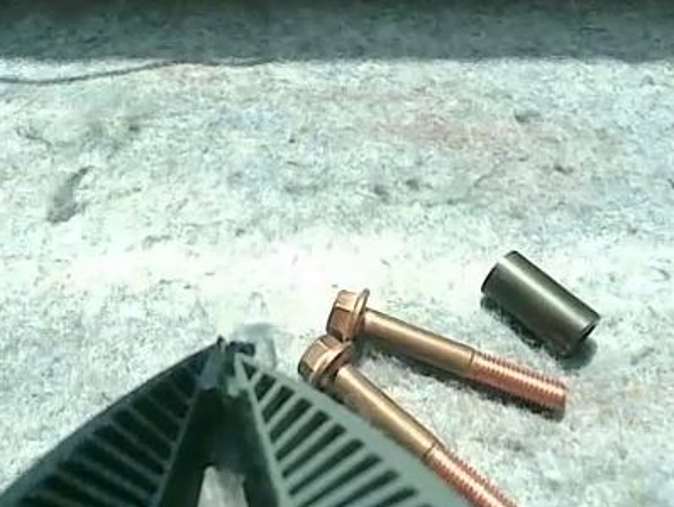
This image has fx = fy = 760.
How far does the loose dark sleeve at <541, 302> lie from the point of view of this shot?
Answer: about 24.7 cm
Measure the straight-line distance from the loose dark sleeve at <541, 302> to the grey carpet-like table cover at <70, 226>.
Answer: about 16.4 cm
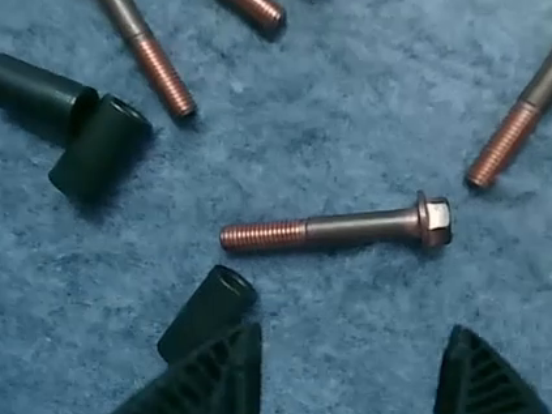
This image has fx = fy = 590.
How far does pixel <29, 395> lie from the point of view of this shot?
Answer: about 21.6 cm
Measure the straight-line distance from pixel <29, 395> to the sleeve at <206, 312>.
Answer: about 8.0 cm
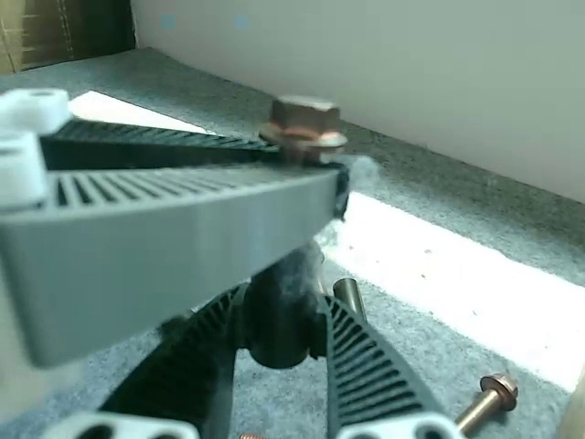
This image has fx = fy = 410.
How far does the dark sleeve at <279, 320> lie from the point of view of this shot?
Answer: about 11.3 cm
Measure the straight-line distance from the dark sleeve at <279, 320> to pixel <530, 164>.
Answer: about 40.1 cm
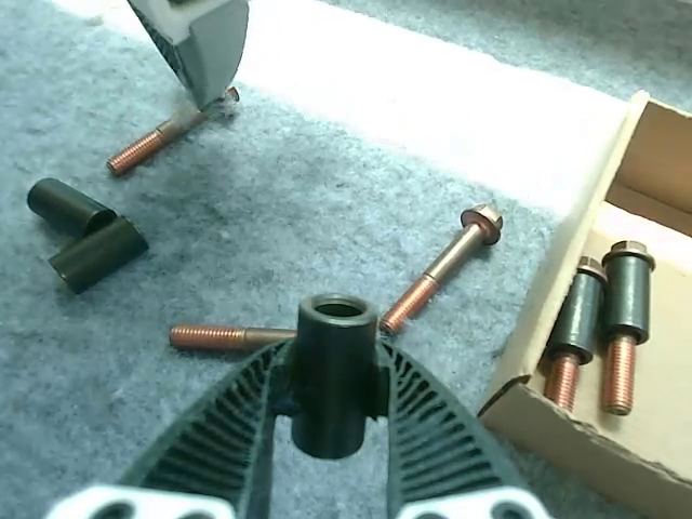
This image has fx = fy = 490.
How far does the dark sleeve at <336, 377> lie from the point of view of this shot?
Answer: about 11.2 cm
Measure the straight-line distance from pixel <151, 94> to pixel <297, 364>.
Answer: about 21.5 cm
